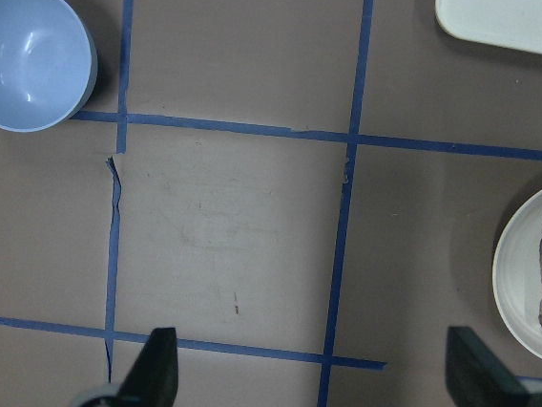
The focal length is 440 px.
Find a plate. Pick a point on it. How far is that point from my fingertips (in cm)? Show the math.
Where the fingertips would meet: pixel (307, 338), depth ~ 16.0 cm
Plate: pixel (515, 272), depth ~ 45.2 cm
Ahead = object depth - fingertip depth = 45.2 - 16.0 = 29.2 cm
Right of the fingertips ~ 23.5 cm
Down from the fingertips ~ 3.8 cm
Distance = sqrt(ahead**2 + right**2 + down**2) = sqrt(29.2**2 + 23.5**2 + 3.8**2) = 37.7 cm
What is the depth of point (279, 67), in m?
0.452
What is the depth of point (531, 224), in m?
0.446
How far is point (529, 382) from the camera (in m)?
0.469
